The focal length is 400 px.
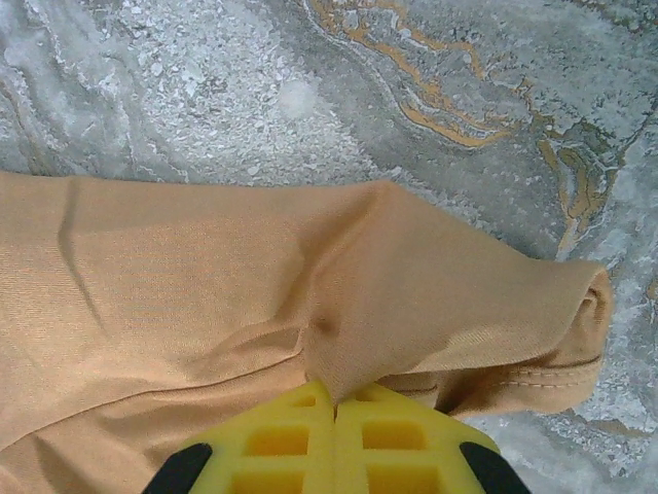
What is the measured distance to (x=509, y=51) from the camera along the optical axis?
0.394ft

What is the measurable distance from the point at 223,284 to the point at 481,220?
84 mm

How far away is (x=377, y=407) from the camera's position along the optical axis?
7.6cm

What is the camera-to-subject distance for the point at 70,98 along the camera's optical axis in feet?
0.443

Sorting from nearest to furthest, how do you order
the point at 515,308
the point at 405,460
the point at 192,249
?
the point at 405,460 → the point at 515,308 → the point at 192,249

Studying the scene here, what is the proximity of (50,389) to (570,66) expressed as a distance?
0.198 metres

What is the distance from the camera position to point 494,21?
119 mm

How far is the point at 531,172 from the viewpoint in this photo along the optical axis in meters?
0.125

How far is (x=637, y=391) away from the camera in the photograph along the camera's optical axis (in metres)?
0.134

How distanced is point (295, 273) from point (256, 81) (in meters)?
0.063

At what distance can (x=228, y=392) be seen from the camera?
0.429 feet

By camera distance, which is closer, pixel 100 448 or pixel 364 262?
pixel 364 262

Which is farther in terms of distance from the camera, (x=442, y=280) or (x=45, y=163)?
(x=45, y=163)

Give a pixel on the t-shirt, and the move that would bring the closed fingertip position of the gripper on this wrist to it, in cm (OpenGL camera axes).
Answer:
[206, 268], offset (-3.9, 2.9, -3.0)

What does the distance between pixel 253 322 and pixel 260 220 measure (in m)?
0.032

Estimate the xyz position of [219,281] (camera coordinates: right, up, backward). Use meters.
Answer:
(-0.034, -0.010, -0.123)

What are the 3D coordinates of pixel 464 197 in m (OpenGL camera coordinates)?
(0.043, 0.016, -0.128)

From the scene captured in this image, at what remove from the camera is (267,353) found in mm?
127
